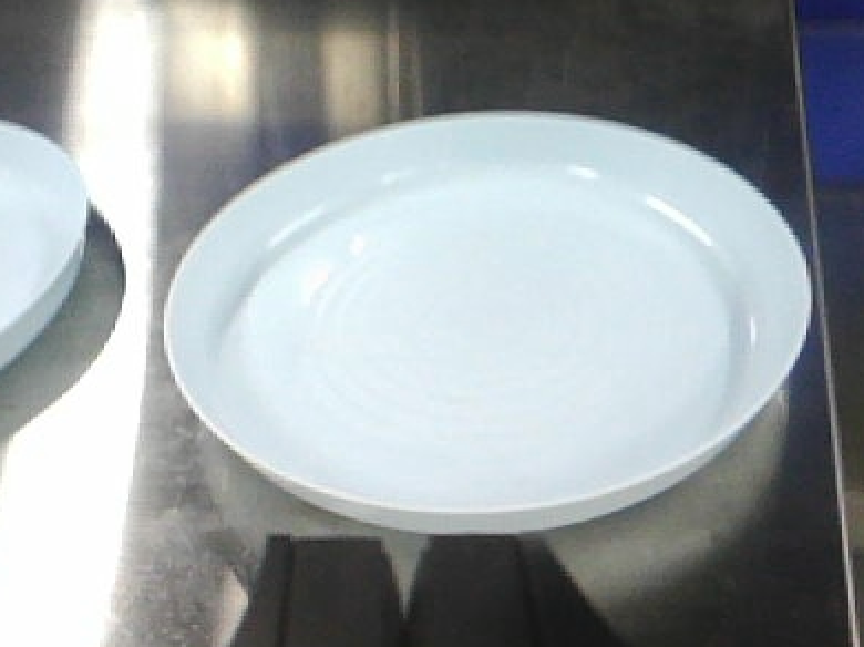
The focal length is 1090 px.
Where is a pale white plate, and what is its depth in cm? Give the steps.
Position in the image: (490, 320)
Endpoints: (165, 322), (807, 322)
Size in the image = 807 - 165 = 642 px
Real size ≈ 18.0 cm
Distance from the camera = focal length * real size / size in the image = 1090 * 18.0 / 642 = 30.6 cm
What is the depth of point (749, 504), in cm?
27.5
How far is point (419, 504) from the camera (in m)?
0.28
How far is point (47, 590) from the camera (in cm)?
27.6
